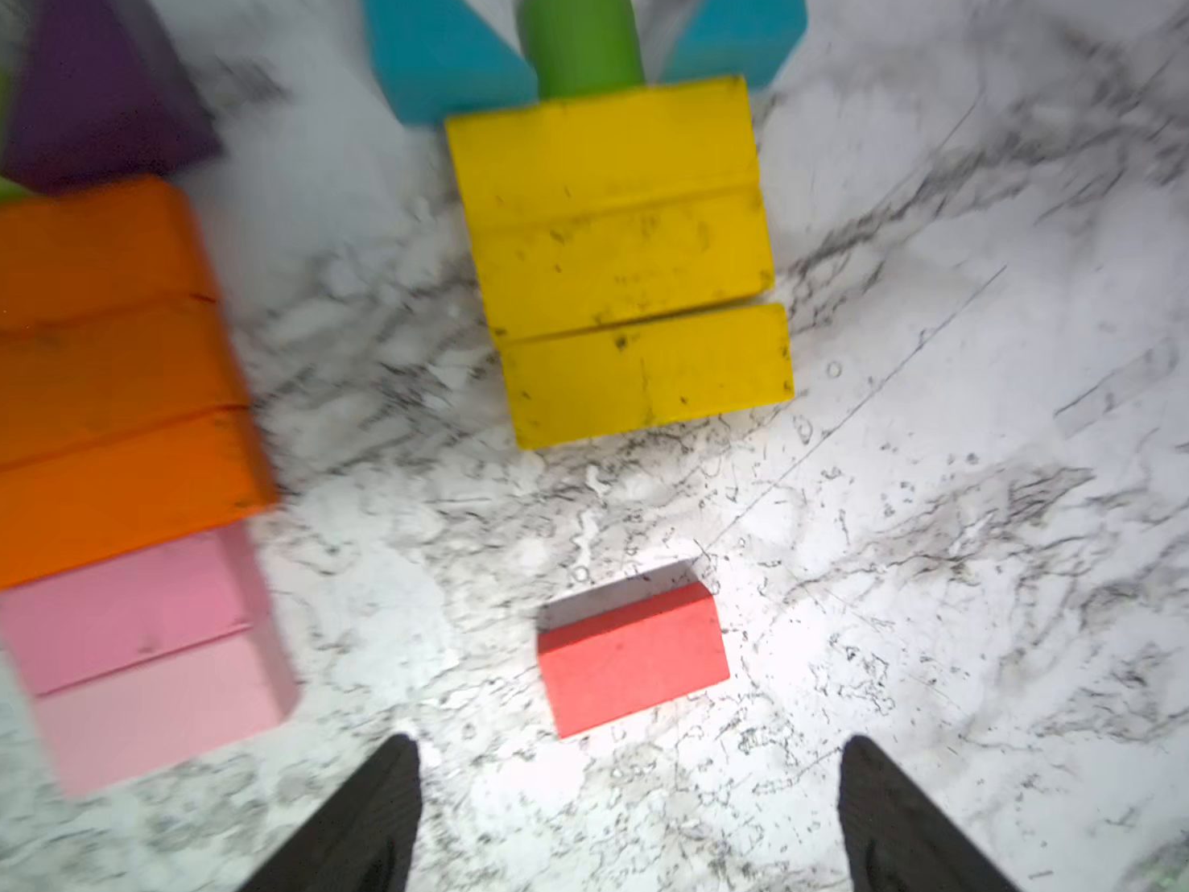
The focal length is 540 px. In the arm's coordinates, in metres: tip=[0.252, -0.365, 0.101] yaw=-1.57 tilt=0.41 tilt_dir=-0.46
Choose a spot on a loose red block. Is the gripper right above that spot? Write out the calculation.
Loose red block: at (631, 657)
Spot straight below the gripper: (567, 589)
Offset right in the image ~ 0.019 m
Offset up in the image ~ -0.018 m
Image right, in the arm's axes = (cos(yaw), sin(yaw)) = (cos(-1.57), sin(-1.57)) = (0.001, -1.000)
Image up, in the arm's axes = (-sin(yaw), cos(yaw)) = (1.000, 0.001)
Move = offset right * image right + offset up * image up = 0.019 * (0.001, -1.000) + (-0.018) * (1.000, 0.001) = (-0.018, -0.019) m
New position = tip + move = (0.252, -0.365) + (-0.018, -0.019) = (0.234, -0.384) m
Distance to move = sqrt((-0.018)**2 + (-0.019)**2) = 0.026 m
Lined up (within 0.02 m)? 0.026 >= 0.02, so no
